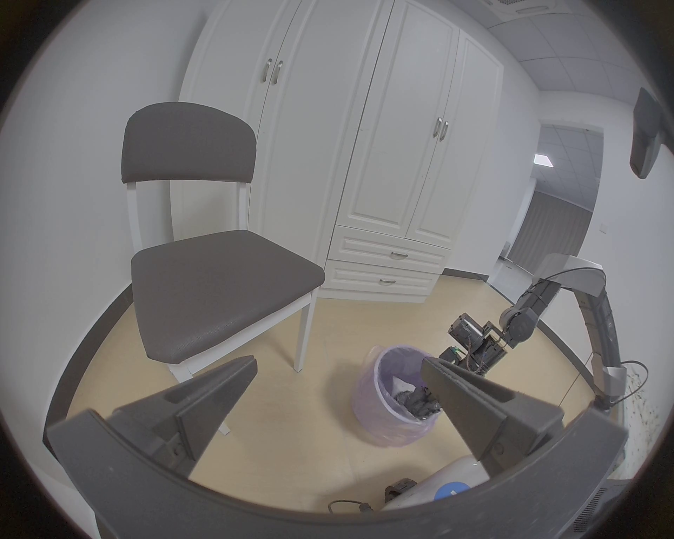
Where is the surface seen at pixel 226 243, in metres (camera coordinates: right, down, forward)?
(-0.294, -0.073, 0.442)

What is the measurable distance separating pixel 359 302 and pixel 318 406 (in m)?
0.674

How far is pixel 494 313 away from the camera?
1378 mm

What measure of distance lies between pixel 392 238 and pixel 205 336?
0.912m

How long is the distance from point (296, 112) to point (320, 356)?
0.999 metres

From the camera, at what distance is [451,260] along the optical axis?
5.941 feet

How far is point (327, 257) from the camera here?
93.2 cm

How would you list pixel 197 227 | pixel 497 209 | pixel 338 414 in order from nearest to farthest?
1. pixel 338 414
2. pixel 197 227
3. pixel 497 209

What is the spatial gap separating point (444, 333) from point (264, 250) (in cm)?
112.6

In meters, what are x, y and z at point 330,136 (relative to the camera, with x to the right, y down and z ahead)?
(-0.021, -0.555, 0.647)

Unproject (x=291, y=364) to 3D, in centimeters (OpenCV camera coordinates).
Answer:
(-17.0, 36.1, 64.6)

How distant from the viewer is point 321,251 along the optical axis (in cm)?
90.9

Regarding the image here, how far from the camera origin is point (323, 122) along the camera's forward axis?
24.09 inches

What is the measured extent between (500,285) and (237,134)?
3224 millimetres

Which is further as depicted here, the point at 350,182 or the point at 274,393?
the point at 350,182

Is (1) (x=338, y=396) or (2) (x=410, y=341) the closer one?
(1) (x=338, y=396)

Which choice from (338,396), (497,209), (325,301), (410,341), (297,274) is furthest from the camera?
(497,209)

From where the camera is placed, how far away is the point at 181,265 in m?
0.315

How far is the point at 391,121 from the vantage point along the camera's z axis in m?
0.644

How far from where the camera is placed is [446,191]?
2.805ft

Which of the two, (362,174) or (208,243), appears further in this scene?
(362,174)

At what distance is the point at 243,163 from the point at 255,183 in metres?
0.222

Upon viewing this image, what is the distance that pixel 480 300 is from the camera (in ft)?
5.131
